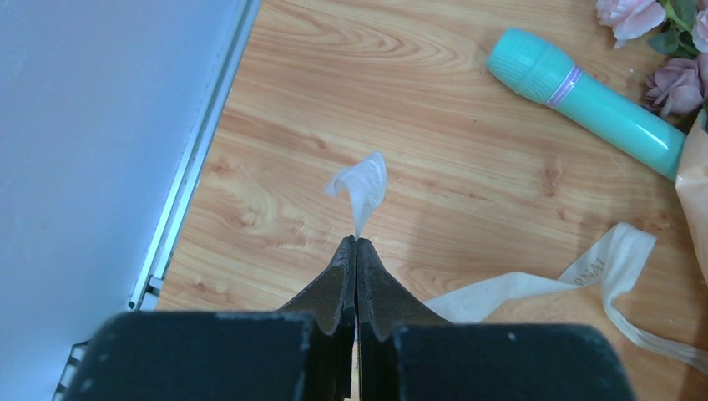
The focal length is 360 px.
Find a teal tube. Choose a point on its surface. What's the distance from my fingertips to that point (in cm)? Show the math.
Where the fingertips would meet: pixel (357, 246), depth ≈ 14.9 cm
Teal tube: pixel (529, 64), depth ≈ 28.4 cm
Ahead = object depth - fingertip depth = 28.4 - 14.9 = 13.5 cm
Right of the fingertips ≈ 13.6 cm
Down from the fingertips ≈ -12.8 cm
Total distance = √(ahead² + right² + down²) = √(13.5² + 13.6² + (-12.8)²) = 23.0 cm
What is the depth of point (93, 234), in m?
0.344
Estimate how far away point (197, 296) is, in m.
0.355
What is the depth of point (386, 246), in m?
0.328
